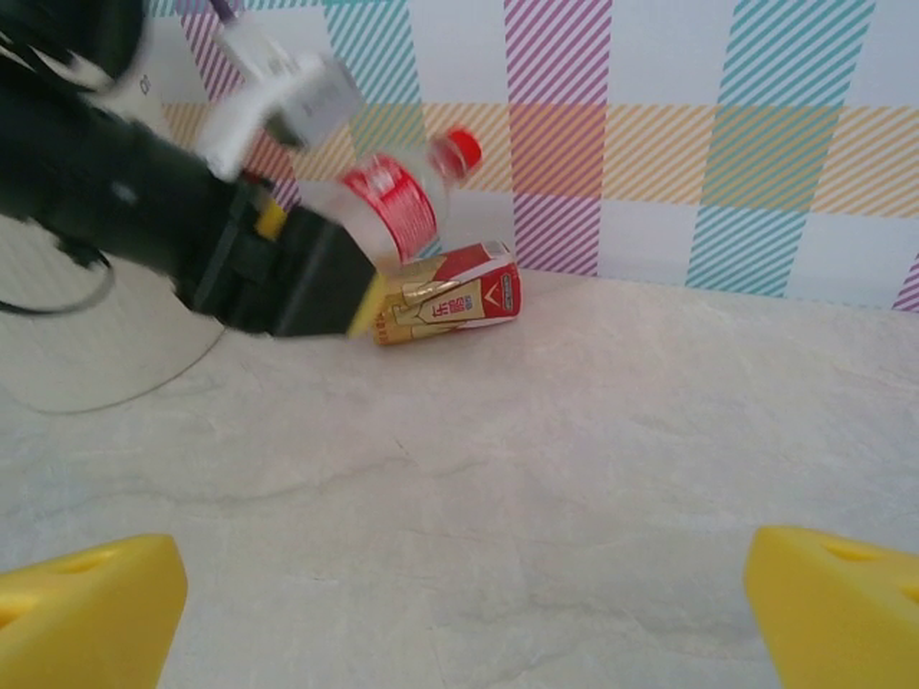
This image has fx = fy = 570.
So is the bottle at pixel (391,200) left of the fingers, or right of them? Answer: Easy: left.
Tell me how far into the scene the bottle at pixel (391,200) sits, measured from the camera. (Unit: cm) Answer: It's roughly 30 centimetres from the lens.
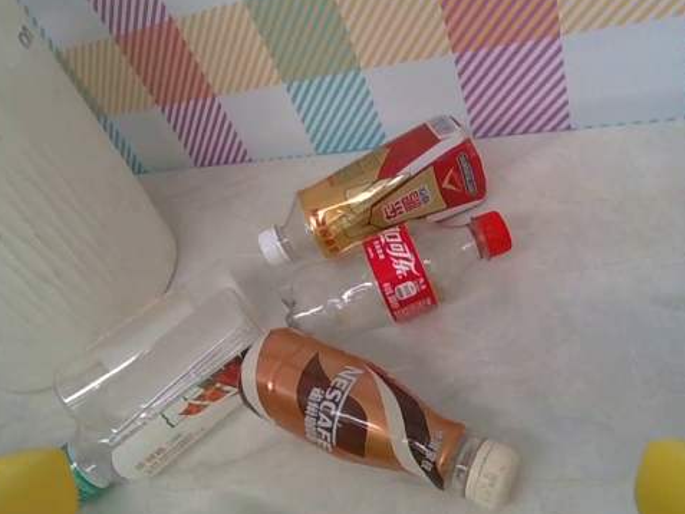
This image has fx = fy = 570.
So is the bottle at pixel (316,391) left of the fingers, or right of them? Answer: Easy: left.
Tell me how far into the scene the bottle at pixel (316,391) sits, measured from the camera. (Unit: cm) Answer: It's roughly 32 centimetres from the lens.
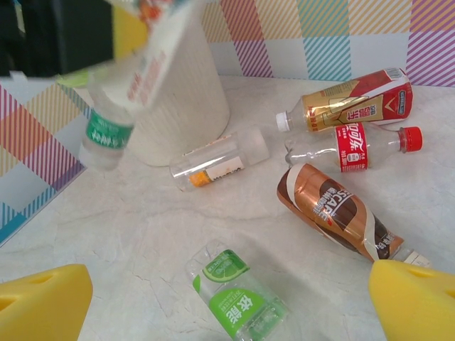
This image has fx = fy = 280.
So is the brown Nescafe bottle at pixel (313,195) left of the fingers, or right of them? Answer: Easy: right.
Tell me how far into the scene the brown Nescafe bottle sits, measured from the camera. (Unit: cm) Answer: It's roughly 30 centimetres from the lens.
